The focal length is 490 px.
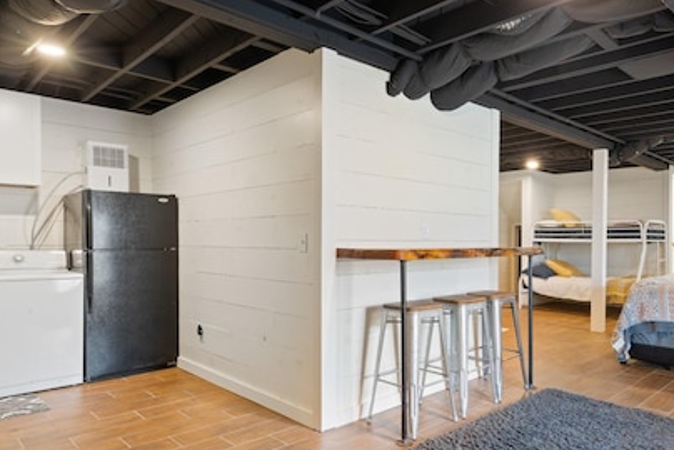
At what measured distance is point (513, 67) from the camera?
3.10 metres

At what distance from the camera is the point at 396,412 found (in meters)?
3.32

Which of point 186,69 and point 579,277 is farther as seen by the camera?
point 579,277

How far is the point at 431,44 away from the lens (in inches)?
120

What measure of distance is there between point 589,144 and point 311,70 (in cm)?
406

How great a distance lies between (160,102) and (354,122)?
98.0 inches

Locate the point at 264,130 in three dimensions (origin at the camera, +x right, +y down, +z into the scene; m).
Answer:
(-0.48, -0.66, 3.58)

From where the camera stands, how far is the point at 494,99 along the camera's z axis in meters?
4.09

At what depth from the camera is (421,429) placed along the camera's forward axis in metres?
2.97

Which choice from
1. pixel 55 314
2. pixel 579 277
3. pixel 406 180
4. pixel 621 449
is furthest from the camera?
pixel 579 277

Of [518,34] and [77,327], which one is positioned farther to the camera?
[77,327]

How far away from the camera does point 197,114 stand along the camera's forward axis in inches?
175

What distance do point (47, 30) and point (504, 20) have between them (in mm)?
2546

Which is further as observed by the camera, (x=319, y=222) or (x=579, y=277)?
(x=579, y=277)

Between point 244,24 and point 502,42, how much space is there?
143cm

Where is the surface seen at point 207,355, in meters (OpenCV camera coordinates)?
(-1.04, 1.10, 4.28)

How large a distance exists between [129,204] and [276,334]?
1969 millimetres

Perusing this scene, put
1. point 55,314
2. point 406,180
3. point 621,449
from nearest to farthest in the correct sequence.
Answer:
point 621,449 → point 406,180 → point 55,314

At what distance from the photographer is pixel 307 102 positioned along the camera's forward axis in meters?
3.19

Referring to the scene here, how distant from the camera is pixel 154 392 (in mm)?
3985

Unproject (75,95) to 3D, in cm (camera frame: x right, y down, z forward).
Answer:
(-231, -117, 494)

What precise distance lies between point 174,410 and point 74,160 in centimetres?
271

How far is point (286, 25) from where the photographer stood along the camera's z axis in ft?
9.33
